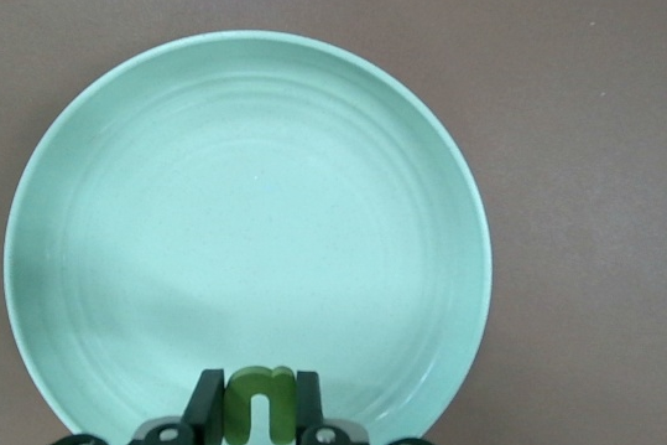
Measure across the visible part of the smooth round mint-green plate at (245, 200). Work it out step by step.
Real size ~ 19.4 cm
Opposite edges: (6, 239), (488, 239)
Size in pixels = 488 - 6 = 482 px
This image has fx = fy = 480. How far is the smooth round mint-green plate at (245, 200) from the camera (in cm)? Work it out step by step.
Depth = focal length * real size / size in pixels = 480 * 19.4 / 482 = 19.3 cm
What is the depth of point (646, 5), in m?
0.208
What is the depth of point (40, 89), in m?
0.207
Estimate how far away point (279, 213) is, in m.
0.210
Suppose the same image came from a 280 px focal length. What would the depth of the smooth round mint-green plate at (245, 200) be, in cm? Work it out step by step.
Depth = focal length * real size / size in pixels = 280 * 19.4 / 482 = 11.3 cm
